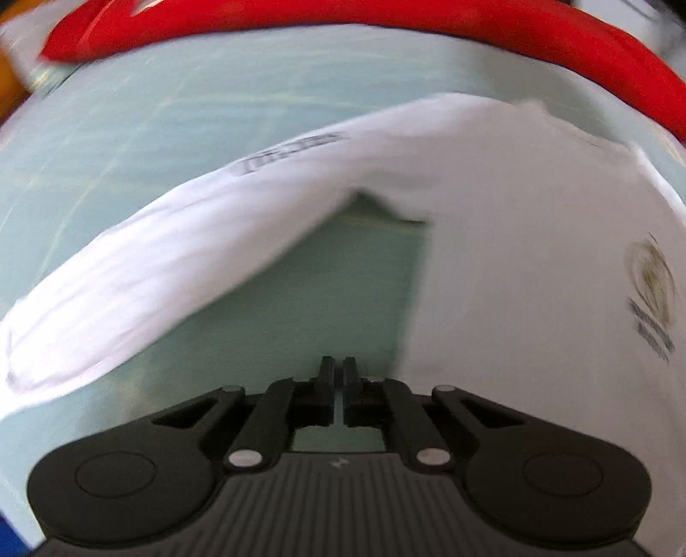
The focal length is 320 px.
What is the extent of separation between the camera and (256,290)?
179mm

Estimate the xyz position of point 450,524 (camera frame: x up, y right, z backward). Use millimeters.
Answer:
(-40, 19, -43)

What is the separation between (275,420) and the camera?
0.076 m

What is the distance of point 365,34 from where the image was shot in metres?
0.363

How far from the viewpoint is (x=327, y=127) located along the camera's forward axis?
244 mm

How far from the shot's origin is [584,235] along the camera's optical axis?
197mm

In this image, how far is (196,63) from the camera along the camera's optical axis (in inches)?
13.09

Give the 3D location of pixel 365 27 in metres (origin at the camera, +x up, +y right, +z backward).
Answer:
(0.418, 0.042, -0.378)

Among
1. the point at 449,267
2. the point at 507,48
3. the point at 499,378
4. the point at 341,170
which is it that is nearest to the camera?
the point at 499,378

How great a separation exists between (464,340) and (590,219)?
0.172 meters

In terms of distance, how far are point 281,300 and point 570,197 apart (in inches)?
9.78

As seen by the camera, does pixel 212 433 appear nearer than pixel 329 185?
Yes

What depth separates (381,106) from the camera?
0.865 ft

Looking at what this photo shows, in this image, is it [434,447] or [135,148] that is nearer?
[434,447]

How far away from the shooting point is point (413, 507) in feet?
0.156

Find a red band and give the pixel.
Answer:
(386, 11)

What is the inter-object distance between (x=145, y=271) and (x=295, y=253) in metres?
0.099

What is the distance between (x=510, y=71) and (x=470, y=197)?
0.318m
